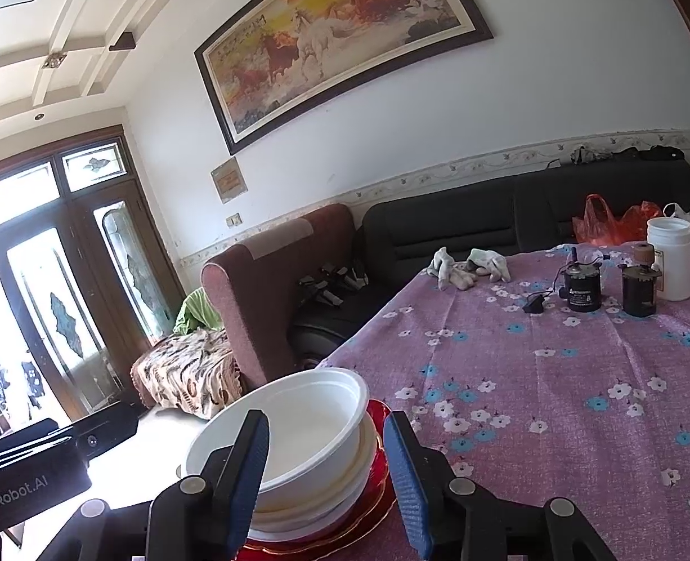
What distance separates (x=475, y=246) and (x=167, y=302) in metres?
2.868

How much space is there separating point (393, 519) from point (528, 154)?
175.1 cm

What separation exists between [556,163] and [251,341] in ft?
5.516

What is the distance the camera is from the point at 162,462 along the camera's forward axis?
160.0 cm

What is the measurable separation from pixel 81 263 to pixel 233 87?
1954mm

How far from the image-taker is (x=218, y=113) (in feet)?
7.554

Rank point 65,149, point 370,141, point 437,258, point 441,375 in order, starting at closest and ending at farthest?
point 441,375
point 437,258
point 370,141
point 65,149

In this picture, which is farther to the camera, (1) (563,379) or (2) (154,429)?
(2) (154,429)

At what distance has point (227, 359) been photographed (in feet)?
5.270

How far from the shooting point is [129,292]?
9.167ft

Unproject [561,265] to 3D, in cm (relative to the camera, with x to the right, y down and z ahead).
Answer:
(42.4, -4.3, 58.2)

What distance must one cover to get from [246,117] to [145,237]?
1.654 meters

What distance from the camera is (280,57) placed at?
1891 millimetres

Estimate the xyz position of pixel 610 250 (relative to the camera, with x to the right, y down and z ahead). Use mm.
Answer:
(531, -81, 540)

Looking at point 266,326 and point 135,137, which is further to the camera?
point 135,137

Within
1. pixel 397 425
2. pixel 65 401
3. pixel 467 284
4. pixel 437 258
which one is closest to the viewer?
pixel 397 425

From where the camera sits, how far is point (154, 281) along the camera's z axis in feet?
9.934

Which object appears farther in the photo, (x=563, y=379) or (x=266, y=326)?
(x=266, y=326)

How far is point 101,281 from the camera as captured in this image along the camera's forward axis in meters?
2.547

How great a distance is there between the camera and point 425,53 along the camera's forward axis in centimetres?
151.0

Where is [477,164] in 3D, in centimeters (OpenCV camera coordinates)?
(68.7, -61.9, 164.1)

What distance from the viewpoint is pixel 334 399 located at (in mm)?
269

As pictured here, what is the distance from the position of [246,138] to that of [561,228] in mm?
2047
